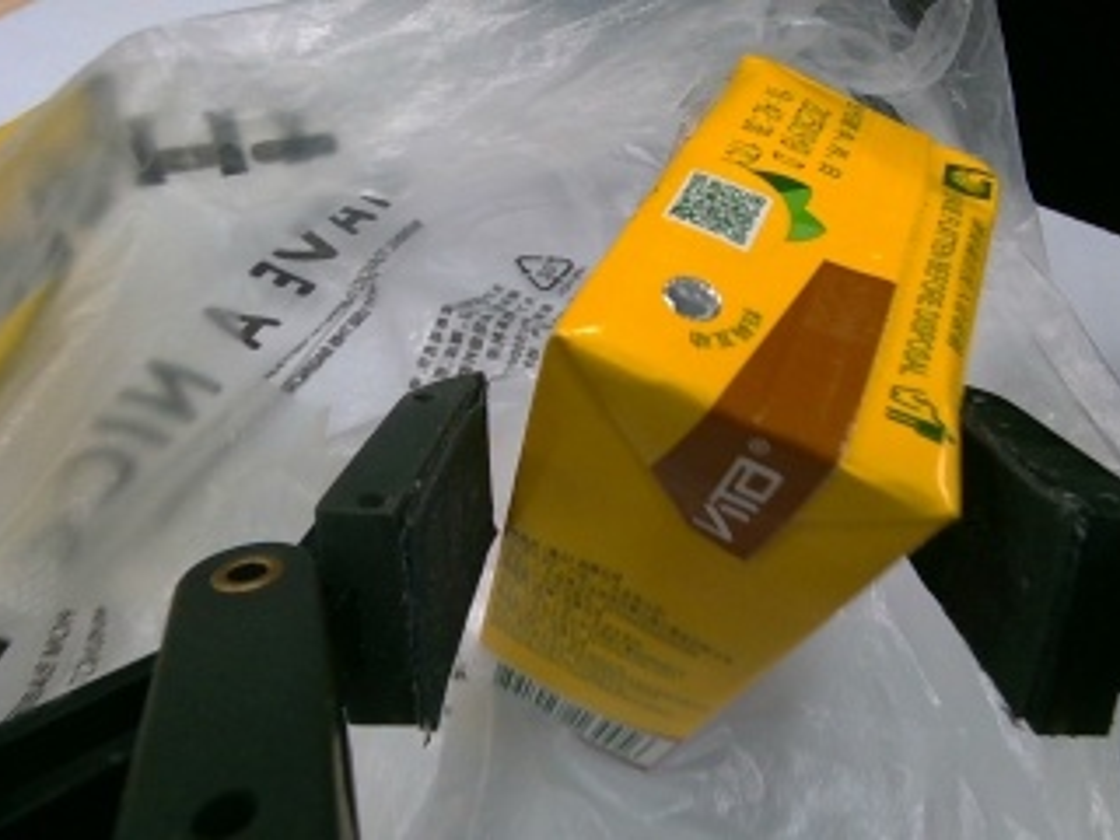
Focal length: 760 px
For a 9.5 centimetres opening, is the yellow drink carton narrow enough? Return a boolean. True
Check the length of the yellow drink carton. (in centimeters) 11.4 centimetres.
Camera distance of the yellow drink carton? (in centimeters) 6.9 centimetres.
